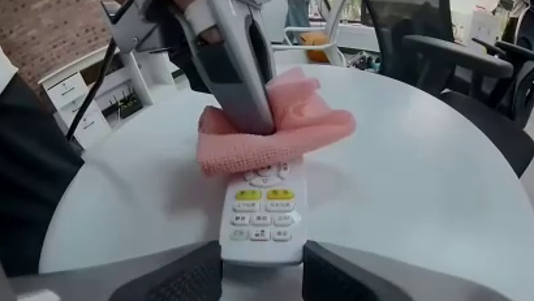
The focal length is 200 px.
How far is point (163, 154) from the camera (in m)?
0.20
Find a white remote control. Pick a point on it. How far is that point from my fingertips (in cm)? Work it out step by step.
Where the fingertips would meet: pixel (252, 239), depth ≈ 10.7 cm
White remote control: pixel (265, 207), depth ≈ 11.6 cm
Ahead = object depth − fingertip depth = 11.6 − 10.7 = 0.9 cm
Right of the fingertips ≈ 0.7 cm
Down from the fingertips ≈ -1.6 cm
Straight-line distance = √(ahead² + right² + down²) = √(0.9² + 0.7² + (-1.6)²) = 2.0 cm
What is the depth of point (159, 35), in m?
0.12
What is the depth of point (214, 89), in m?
0.12
